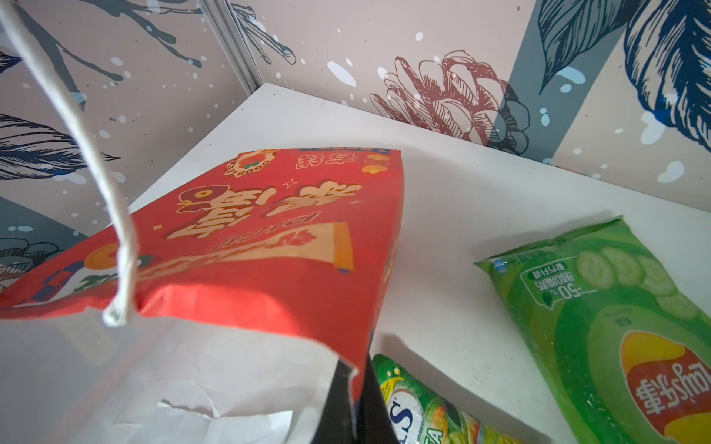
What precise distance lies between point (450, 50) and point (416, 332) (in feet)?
1.125

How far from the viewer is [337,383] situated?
7.5cm

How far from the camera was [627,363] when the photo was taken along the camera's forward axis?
194 mm

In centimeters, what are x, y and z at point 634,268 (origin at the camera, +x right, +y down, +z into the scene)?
(27.0, 4.5, 24.0)

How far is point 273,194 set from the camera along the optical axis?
20.2cm

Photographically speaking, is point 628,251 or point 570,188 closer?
point 628,251

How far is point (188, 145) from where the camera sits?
56.9 cm

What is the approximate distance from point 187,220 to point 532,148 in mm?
433

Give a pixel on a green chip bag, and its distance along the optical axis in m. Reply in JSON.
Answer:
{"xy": [615, 314], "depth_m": 0.217}

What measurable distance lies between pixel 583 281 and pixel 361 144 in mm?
333

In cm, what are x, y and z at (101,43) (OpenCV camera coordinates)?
(-41.2, -26.6, 40.4)

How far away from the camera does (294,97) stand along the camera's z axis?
538 millimetres

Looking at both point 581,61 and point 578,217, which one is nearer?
point 581,61

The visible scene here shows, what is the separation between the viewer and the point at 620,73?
10.29 inches

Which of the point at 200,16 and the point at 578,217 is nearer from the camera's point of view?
the point at 578,217

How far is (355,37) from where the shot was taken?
0.402 meters

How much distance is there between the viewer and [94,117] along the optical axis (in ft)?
1.411

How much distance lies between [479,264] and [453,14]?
0.940 feet
